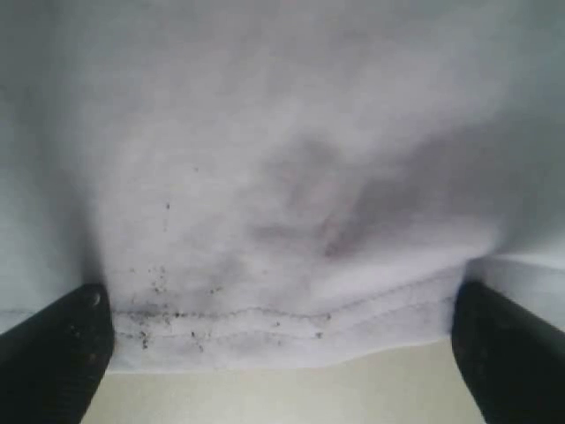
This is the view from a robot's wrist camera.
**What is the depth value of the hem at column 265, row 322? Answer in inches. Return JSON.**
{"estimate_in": 4.6}

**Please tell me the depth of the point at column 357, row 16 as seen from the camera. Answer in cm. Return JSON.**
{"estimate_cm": 9.1}

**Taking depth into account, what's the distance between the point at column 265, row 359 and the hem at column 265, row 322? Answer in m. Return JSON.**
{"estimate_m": 0.010}

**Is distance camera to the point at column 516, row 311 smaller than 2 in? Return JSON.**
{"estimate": false}

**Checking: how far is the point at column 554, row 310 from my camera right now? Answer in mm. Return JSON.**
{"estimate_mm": 112}

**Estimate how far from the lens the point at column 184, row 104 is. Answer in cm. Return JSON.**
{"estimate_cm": 9.8}

